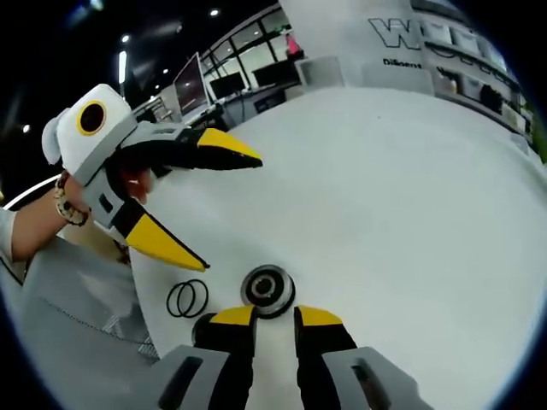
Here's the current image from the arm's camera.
[request] What's the depth of the point at column 308, row 108 in this frame?
[reply] about 53.8 centimetres
[request] I need to know if the point at column 229, row 282 is closer than 30 centimetres to the camera.
[reply] yes
[request] Can you measure the point at column 307, row 109 to the point at column 308, row 108?
[reply] about 2.0 centimetres
